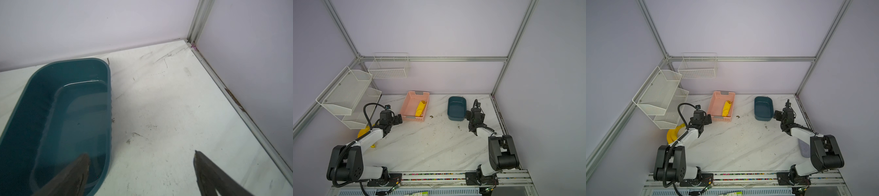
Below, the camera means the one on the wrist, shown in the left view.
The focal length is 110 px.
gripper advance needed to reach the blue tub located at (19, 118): 9.1 cm
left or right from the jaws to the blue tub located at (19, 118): Left
